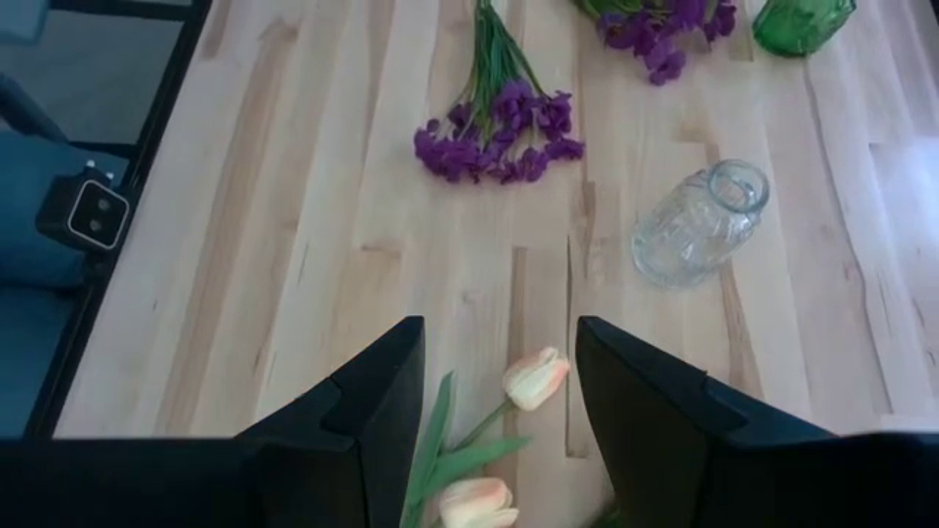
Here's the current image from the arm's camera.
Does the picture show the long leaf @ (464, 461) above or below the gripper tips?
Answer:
In the picture, the long leaf @ (464, 461) is below the gripper tips.
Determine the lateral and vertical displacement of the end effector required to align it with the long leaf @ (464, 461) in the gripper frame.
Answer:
Go 1.3cm left and 17.9cm down.
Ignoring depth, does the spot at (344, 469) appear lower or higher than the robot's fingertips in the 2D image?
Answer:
In the 2D image, the spot at (344, 469) appears lower than the robot's fingertips.
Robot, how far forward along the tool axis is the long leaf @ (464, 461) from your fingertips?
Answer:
About 15.1cm, forward only.
